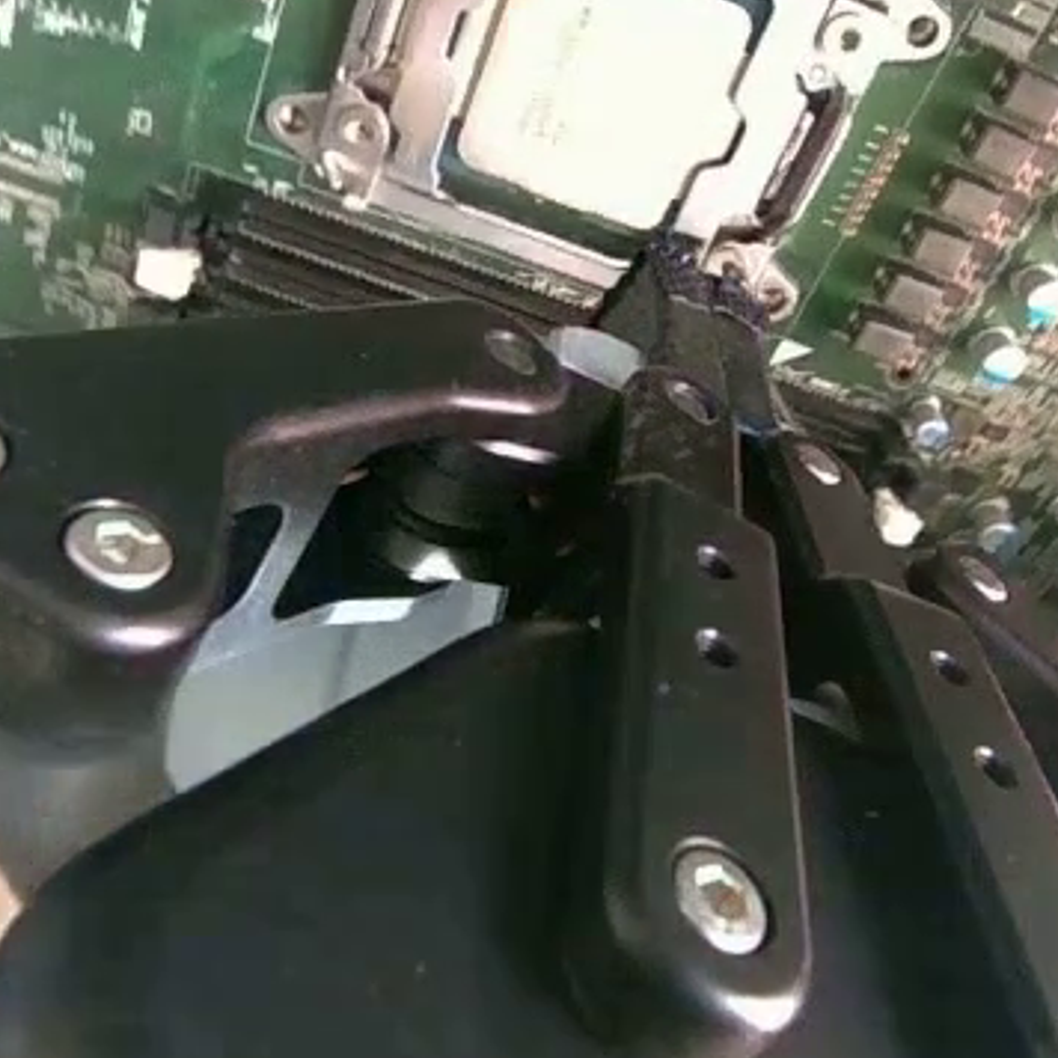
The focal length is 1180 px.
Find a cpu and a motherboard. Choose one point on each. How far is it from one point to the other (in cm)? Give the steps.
Cpu: pixel (604, 78), depth ≈ 19.4 cm
Motherboard: pixel (43, 4), depth ≈ 19.8 cm
Gap in the image plane ≈ 9.6 cm
Depth gap = 19.8 - 19.4 = 0.4 cm
Total distance = √(gap in the image plane² + depth gap²) = √(9.6² + 0.4²) = 9.6 cm
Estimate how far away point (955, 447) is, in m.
0.244
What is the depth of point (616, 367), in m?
0.128
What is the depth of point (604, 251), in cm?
21.6
